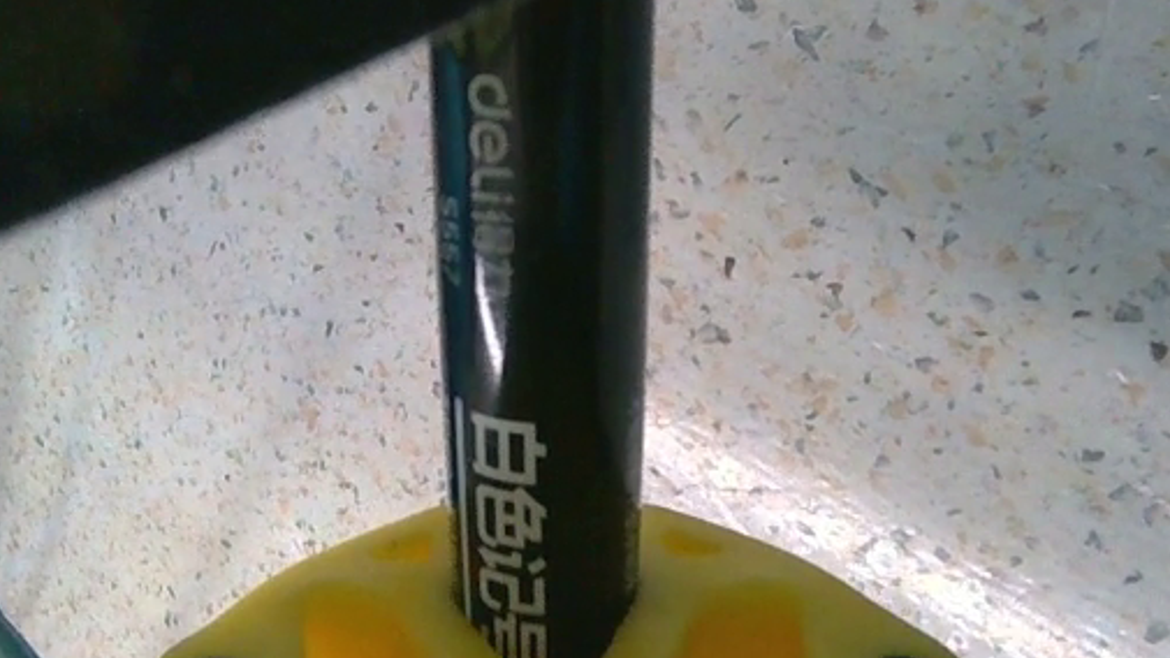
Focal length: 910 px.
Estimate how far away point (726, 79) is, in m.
0.146
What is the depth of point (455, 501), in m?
0.069
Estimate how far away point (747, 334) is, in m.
0.149
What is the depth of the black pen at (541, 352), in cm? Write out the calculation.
Real size: about 1.4 cm
Opposite edges: (443, 351), (643, 355)
Apparent size = sqrt((643 - 443)^2 + (355 - 351)^2) = 200 px
Distance from the camera = focal length * real size / apparent size = 910 * 1.4 / 200 = 6.4 cm
